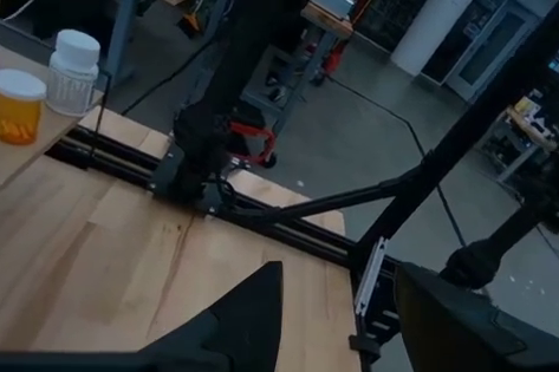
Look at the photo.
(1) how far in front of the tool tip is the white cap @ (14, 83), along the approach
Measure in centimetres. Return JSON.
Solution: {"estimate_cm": 30.8}
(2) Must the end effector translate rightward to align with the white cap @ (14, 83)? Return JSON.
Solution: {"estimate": false}
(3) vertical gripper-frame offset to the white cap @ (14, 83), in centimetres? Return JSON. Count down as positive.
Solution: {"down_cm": -5.1}
